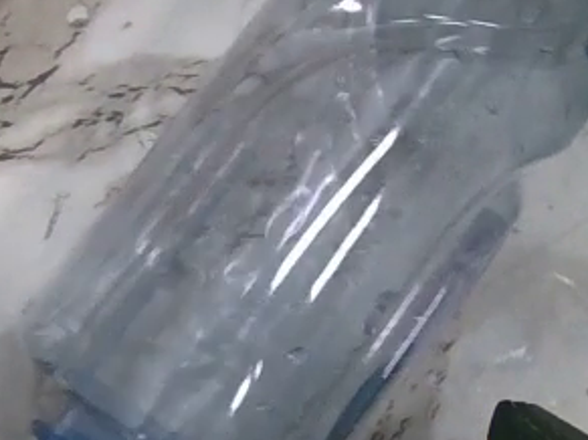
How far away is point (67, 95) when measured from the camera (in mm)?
173

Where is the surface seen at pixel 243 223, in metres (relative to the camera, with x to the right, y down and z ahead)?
(-0.007, 0.001, 0.125)

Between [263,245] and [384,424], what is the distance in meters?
0.07

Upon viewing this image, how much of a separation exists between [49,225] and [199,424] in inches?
2.64

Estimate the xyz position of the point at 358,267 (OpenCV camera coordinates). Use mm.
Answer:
(9, 7, 126)

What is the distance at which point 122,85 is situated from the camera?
0.17m

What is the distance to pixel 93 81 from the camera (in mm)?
174

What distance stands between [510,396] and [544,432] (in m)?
0.06

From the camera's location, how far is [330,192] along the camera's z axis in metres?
0.13

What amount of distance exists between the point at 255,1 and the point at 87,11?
3.3 centimetres

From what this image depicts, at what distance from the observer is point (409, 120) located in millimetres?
129

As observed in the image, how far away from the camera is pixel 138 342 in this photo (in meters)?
0.12

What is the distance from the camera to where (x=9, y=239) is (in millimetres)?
167

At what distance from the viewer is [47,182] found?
17.0cm

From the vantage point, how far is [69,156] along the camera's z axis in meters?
0.17

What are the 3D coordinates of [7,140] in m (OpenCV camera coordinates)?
(-0.055, -0.015, 0.169)

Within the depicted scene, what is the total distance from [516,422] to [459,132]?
0.05 metres

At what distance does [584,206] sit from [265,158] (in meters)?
0.09
